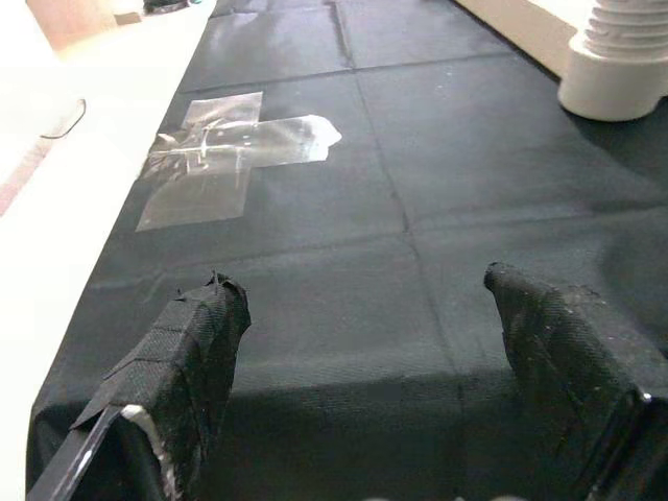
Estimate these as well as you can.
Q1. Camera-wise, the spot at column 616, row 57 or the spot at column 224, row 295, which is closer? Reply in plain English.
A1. The spot at column 224, row 295 is the nearer one.

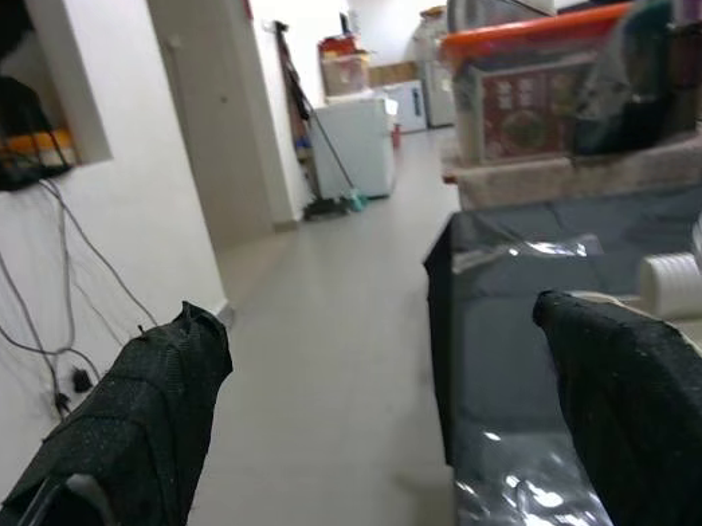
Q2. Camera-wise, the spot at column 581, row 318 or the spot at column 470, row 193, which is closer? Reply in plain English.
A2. The spot at column 581, row 318 is the nearer one.

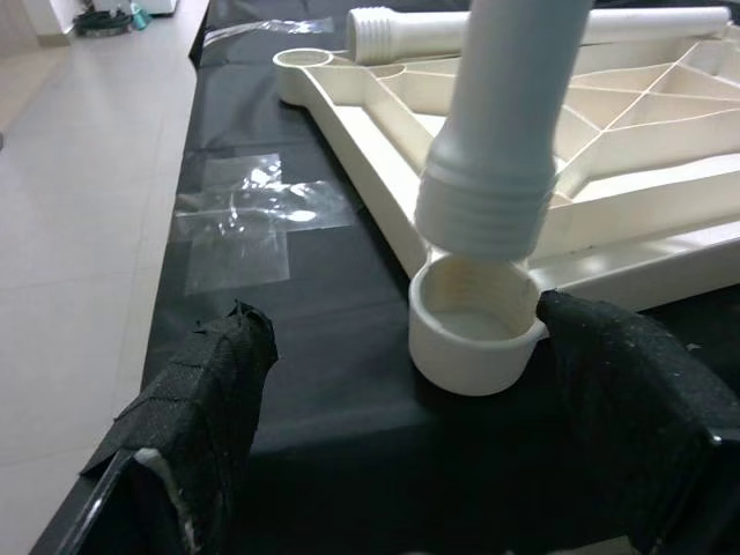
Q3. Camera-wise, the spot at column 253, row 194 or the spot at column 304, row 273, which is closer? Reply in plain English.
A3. The spot at column 304, row 273 is the nearer one.

